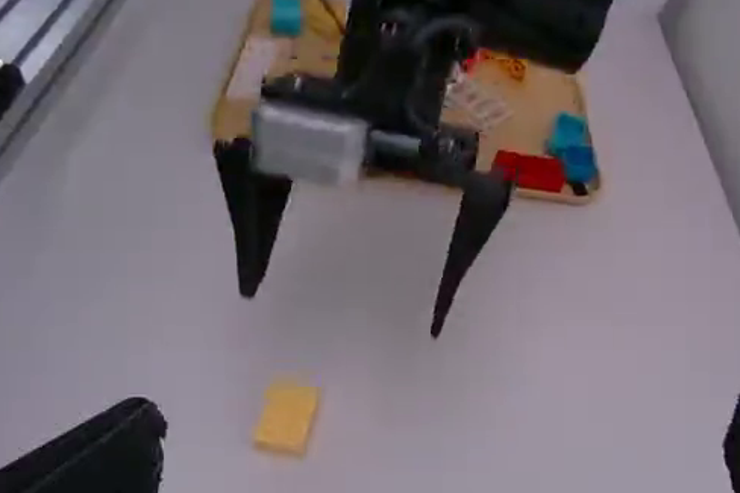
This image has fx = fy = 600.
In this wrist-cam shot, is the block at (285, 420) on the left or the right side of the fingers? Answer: Left
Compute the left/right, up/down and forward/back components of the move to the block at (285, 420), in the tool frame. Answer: Left: 10.4 centimetres, down: 21.6 centimetres, forward: 21.5 centimetres
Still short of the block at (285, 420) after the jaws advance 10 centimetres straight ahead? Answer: Yes
